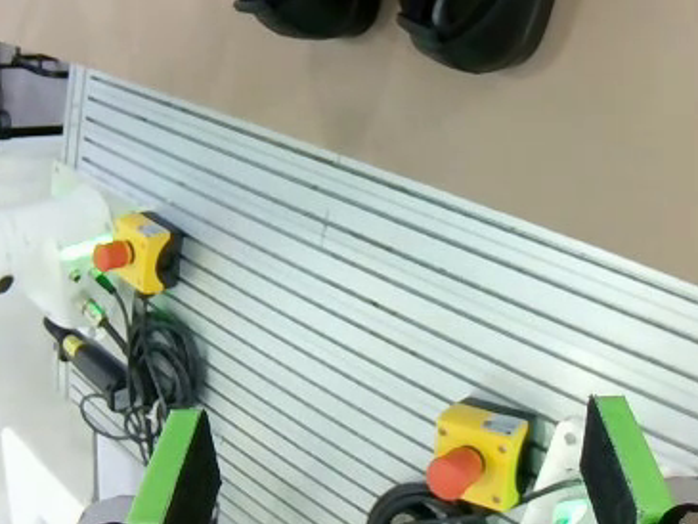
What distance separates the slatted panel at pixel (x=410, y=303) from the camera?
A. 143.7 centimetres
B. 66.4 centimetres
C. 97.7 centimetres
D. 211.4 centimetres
B. 66.4 centimetres
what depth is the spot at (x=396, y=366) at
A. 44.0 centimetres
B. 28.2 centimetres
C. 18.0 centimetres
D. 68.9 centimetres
D. 68.9 centimetres
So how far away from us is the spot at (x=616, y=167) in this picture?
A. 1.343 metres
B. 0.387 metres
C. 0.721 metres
B. 0.387 metres
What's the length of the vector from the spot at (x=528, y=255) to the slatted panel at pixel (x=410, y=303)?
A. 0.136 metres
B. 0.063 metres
A. 0.136 metres
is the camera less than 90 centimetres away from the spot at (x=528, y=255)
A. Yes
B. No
A. Yes
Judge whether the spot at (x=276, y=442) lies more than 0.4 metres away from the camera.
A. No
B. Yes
B. Yes
